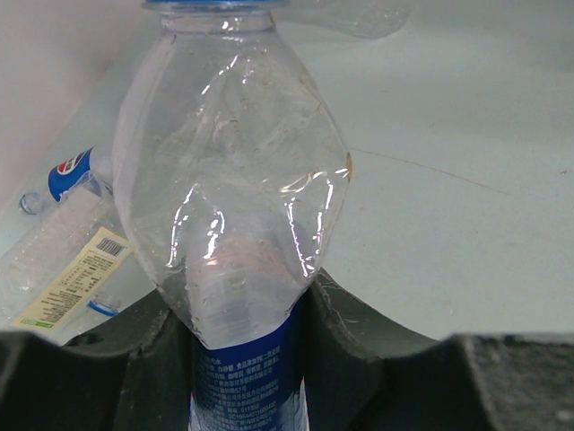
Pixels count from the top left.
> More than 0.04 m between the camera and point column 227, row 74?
yes
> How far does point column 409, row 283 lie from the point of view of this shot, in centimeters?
30.0
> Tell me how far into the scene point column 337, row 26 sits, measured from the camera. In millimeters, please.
444
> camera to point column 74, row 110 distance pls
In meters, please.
0.619
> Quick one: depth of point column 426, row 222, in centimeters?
31.4
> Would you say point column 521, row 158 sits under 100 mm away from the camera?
no
